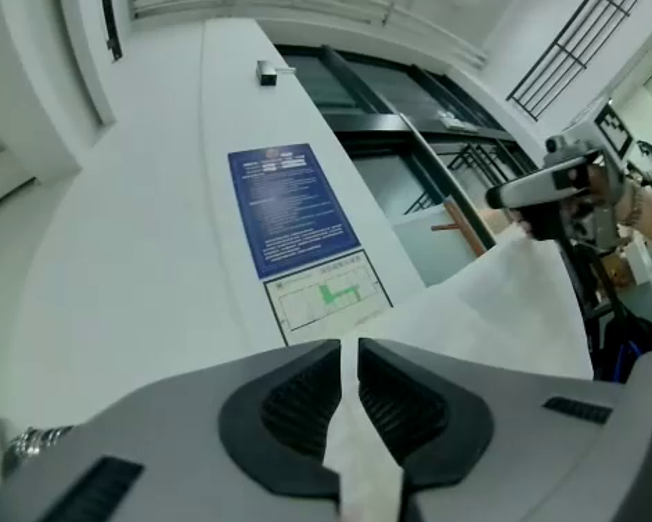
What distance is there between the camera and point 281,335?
48.9 cm

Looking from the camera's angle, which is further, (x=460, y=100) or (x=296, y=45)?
(x=460, y=100)

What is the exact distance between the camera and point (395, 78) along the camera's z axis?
238.9 centimetres

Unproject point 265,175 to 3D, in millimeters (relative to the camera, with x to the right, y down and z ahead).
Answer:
(-201, -273, 635)

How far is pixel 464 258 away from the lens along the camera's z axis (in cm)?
118.6

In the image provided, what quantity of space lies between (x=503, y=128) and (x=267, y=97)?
13.030 ft

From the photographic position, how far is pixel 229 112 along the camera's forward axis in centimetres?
72.1

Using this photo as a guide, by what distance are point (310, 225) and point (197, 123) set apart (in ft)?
2.12

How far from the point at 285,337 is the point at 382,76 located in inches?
136.88

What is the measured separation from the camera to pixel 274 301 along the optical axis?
51.4 cm

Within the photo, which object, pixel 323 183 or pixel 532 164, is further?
pixel 532 164

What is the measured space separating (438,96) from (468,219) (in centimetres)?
267.3

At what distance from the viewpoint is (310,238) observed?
58.8 centimetres

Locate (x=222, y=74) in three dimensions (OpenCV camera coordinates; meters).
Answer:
(-0.601, -0.984, 0.830)

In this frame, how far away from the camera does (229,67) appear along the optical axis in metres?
0.87

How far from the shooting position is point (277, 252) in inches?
21.94

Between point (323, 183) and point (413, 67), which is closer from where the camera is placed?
point (323, 183)
